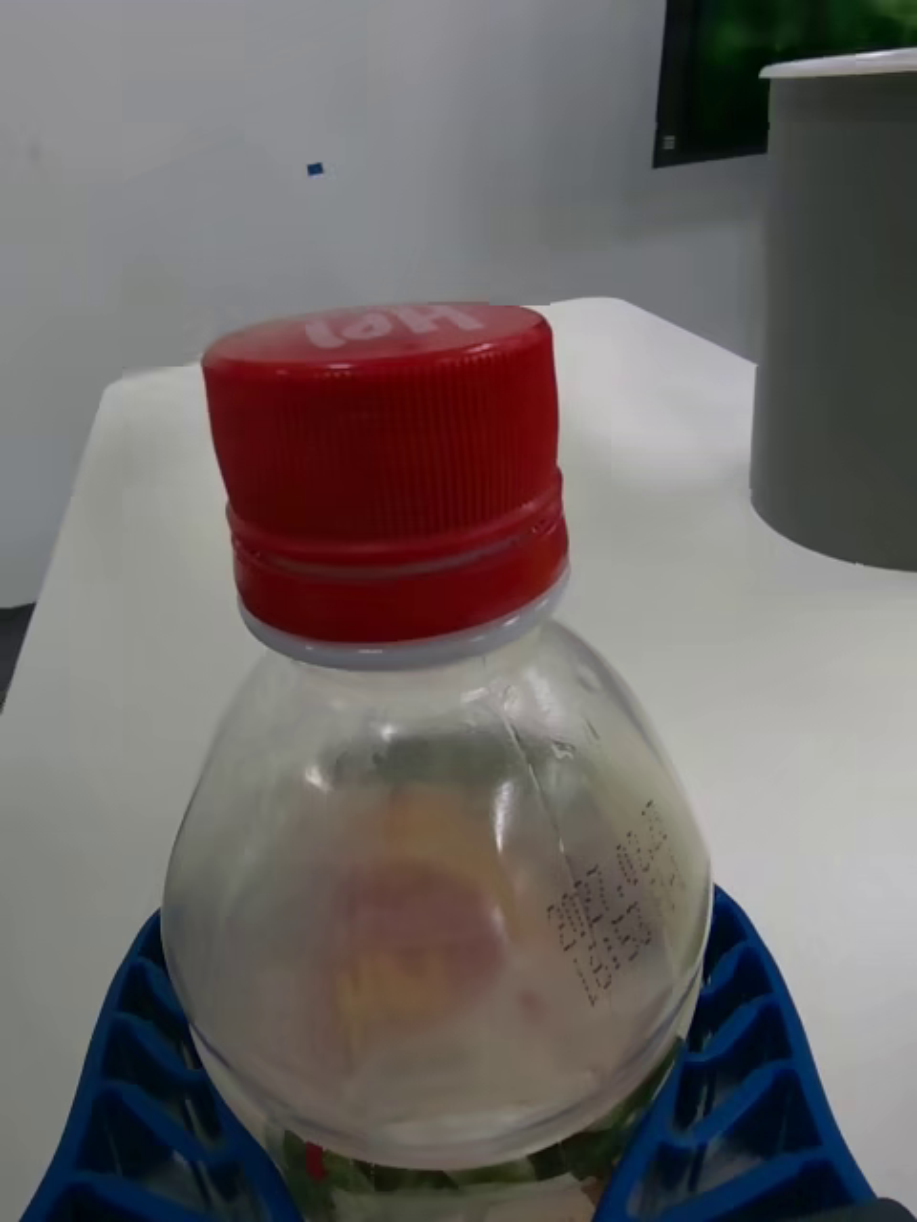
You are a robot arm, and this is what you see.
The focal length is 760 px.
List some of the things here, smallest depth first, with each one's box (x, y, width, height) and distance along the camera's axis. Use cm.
1. gray bucket: [751, 52, 166, 519]; 39.8 cm
2. black framed screen: [653, 0, 264, 166]; 133.9 cm

